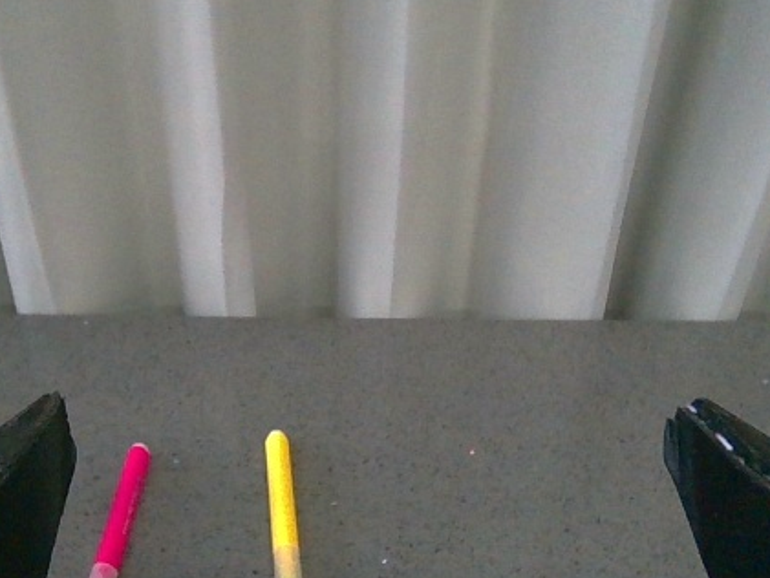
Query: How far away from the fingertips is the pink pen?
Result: approx. 372 mm
